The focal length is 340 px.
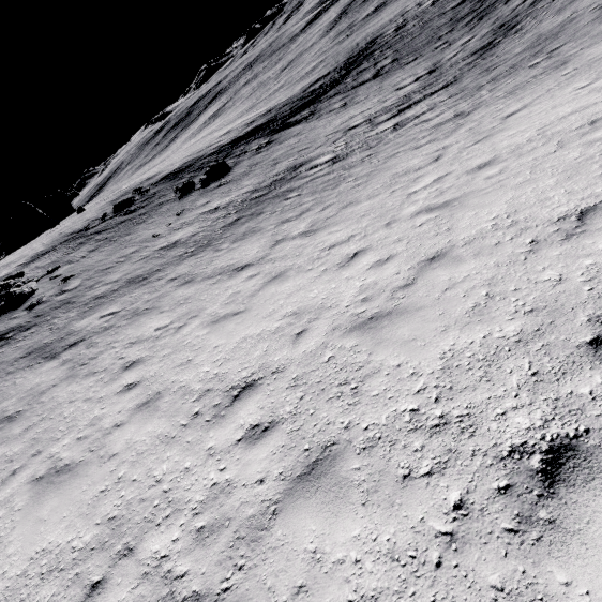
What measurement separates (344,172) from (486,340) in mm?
12552

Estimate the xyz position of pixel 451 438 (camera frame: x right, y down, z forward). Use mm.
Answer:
(1453, 1330, 3241)

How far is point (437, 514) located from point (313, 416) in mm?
1881

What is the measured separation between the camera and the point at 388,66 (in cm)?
2584

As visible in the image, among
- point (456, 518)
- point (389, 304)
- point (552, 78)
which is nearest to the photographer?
point (456, 518)

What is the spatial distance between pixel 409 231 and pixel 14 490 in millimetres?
9018

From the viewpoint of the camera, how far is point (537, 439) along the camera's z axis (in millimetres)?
2881

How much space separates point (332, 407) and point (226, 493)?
63.1 inches

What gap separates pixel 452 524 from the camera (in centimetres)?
265

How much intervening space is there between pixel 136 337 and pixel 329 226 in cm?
641

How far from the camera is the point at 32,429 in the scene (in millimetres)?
7471

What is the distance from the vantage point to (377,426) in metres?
3.75

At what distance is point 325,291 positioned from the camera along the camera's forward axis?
715 cm

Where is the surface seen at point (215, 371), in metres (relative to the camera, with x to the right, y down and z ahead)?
(-1.59, 1.32, 6.36)

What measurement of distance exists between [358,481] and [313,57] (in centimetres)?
5335

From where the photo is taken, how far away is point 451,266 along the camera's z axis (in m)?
5.74

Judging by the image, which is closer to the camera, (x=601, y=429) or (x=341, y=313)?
(x=601, y=429)

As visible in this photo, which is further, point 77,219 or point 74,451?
point 77,219

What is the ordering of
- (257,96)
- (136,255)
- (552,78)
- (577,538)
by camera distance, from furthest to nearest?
1. (257,96)
2. (136,255)
3. (552,78)
4. (577,538)

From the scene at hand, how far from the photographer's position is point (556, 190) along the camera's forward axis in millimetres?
6165

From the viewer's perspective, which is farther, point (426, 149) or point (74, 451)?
point (426, 149)

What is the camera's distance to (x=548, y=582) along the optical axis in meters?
2.14

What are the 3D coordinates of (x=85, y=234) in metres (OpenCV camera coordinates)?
(-15.96, -4.92, 25.74)
